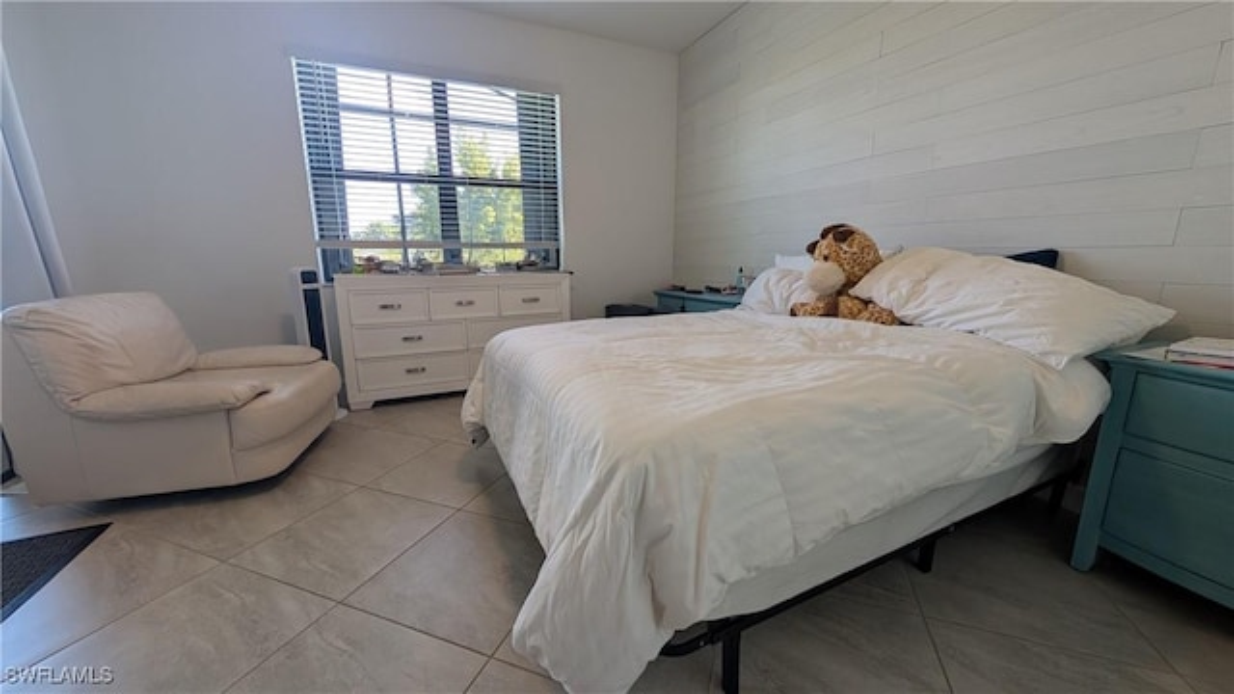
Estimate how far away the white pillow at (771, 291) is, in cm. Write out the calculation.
Edge pixels: (747, 288), (814, 297)
True size ≈ 33.6 cm
Apparent size = sqrt((814 - 747)^2 + (297 - 288)^2) = 68 px
Focal length ≈ 440 px
Depth = focal length * true size / apparent size = 440 * 33.6 / 68 = 217.4 cm
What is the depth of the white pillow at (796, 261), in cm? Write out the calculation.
Edge pixels: (774, 258), (812, 264)
True size ≈ 21.8 cm
Apparent size = sqrt((812 - 774)^2 + (264 - 258)^2) = 38 px
Depth = focal length * true size / apparent size = 440 * 21.8 / 38 = 252.4 cm
